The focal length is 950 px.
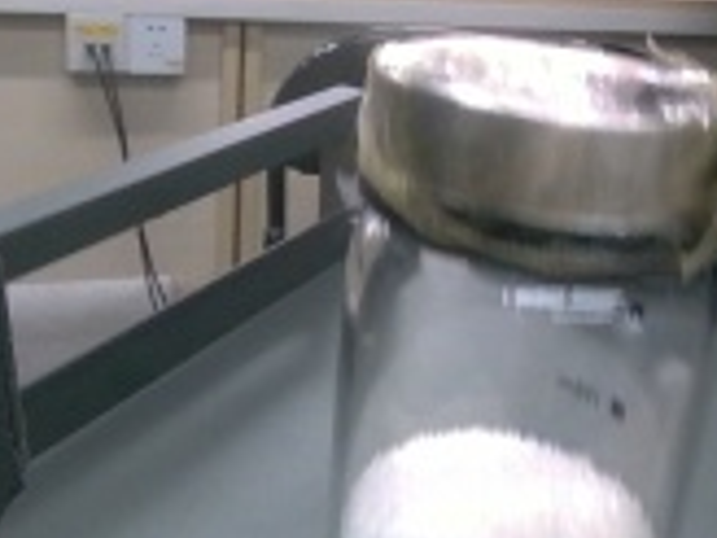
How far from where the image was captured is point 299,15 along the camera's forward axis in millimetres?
1521

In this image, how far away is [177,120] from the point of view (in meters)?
1.532

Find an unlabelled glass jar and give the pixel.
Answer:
(518,404)

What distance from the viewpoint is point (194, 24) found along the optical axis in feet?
4.867

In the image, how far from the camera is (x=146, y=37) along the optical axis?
4.794ft
